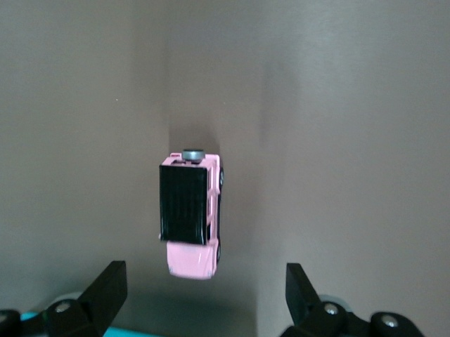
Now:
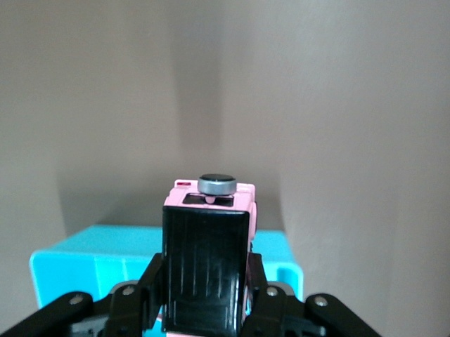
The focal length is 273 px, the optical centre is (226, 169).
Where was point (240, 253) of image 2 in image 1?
moved
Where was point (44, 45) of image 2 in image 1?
out of view
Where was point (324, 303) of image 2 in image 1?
on the gripper
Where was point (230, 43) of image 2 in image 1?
hidden
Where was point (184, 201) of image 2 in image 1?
moved
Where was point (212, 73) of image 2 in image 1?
hidden
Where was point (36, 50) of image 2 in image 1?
out of view
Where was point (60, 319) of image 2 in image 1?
on the gripper
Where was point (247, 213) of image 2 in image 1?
moved
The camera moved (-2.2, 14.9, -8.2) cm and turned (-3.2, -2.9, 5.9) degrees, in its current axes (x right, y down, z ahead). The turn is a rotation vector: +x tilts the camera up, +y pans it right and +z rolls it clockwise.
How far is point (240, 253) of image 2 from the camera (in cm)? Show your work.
In image 1: it moved, so can't triangulate
Depth ≈ 13.4 cm
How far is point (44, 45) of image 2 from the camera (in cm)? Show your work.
In image 1: out of view, so can't triangulate
Depth ≈ 34.7 cm
